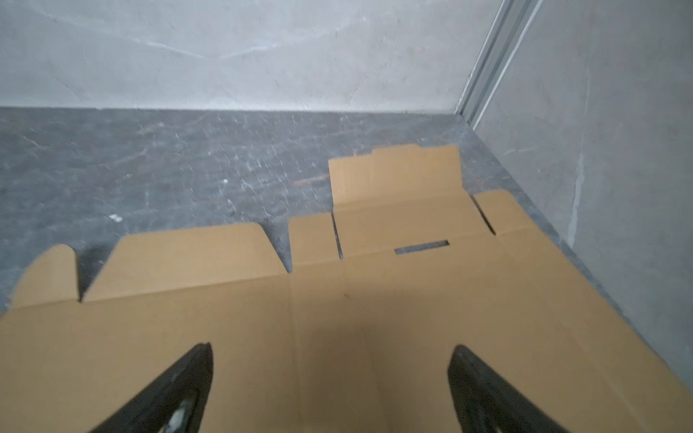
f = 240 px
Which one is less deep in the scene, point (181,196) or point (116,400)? point (116,400)
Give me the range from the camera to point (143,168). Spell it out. twenty-nine centimetres
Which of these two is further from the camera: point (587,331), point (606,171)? point (606,171)
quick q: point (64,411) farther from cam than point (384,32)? nope
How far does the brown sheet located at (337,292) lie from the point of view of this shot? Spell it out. twenty-one centimetres
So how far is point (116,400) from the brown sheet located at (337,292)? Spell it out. sixteen centimetres
